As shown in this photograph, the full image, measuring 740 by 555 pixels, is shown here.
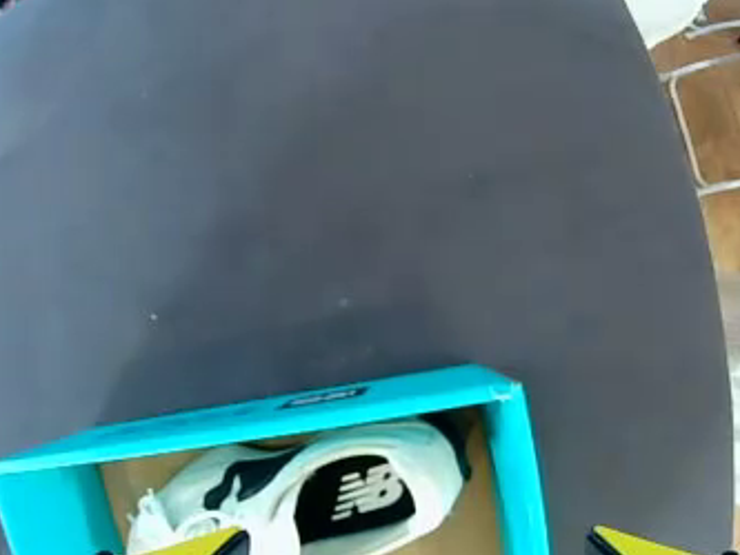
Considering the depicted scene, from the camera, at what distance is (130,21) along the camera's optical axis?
1.435ft

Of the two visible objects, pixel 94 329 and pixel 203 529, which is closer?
pixel 203 529

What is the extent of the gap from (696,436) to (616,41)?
0.386 m

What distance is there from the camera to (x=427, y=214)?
0.372 meters

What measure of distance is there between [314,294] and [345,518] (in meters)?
0.173

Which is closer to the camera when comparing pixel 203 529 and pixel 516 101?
pixel 203 529

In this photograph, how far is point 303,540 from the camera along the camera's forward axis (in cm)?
28.1

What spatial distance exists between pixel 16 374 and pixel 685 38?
6.001 ft

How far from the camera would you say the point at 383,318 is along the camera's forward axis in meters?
0.364

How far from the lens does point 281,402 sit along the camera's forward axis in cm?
31.5

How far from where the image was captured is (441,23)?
1.297ft

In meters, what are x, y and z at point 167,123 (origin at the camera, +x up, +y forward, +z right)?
(0.154, 0.409, -0.195)

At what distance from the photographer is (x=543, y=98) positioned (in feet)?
1.235

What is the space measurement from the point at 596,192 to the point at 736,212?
3.684 feet

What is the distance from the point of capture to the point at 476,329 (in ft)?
1.168

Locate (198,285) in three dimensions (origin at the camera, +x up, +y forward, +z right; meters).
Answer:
(-0.003, 0.383, -0.146)

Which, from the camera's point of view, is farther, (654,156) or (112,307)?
(112,307)
